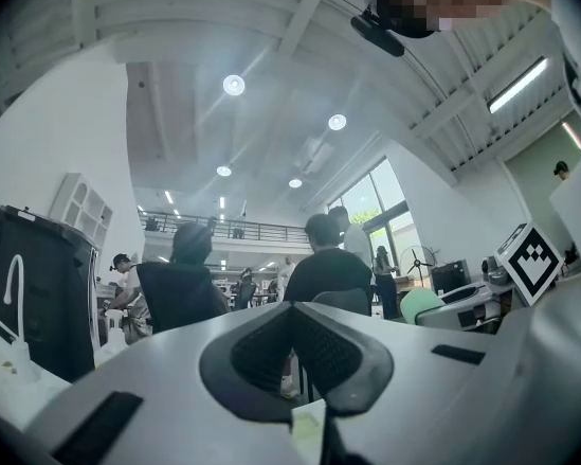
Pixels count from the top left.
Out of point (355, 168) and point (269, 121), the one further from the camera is point (355, 168).
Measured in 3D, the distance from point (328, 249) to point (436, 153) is 254 cm.
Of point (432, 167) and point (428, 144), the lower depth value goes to point (428, 144).
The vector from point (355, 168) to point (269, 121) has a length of 329 cm.
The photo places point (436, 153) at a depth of 173 cm.
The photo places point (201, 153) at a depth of 480 cm.
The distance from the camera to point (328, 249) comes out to 89 cm.
